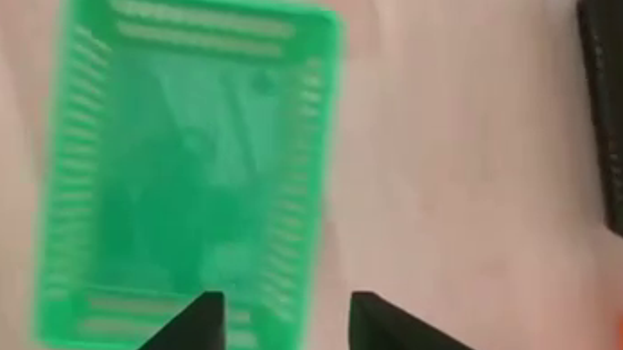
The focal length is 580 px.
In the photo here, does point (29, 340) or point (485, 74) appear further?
point (485, 74)

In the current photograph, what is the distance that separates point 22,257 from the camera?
26.8 cm

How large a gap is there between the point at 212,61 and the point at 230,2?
56mm

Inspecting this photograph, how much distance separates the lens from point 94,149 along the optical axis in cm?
27.5

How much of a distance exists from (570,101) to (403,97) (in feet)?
0.300

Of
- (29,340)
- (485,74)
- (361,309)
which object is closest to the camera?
(361,309)

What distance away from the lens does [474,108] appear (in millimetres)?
319

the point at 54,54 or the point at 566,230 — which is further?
the point at 566,230

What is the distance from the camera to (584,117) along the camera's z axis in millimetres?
332

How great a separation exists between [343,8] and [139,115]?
11.6cm

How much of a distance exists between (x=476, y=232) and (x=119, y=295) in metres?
0.188

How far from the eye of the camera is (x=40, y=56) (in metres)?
0.272

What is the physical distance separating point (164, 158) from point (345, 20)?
11.5cm

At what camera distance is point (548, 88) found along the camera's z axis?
0.327 m

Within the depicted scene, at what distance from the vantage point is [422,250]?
0.312m

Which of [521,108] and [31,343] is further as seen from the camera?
[521,108]

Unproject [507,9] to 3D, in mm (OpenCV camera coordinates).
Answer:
(99, -84, 323)

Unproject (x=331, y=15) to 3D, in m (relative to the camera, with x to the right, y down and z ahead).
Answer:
(0.007, -0.064, 0.245)

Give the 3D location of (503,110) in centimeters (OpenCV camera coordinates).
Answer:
(9.8, -3.3, 32.2)

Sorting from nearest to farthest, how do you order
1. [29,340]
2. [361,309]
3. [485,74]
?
[361,309] → [29,340] → [485,74]

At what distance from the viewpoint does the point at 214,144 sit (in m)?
0.291

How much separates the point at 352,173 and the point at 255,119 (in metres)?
0.057

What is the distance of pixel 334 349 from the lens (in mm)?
301
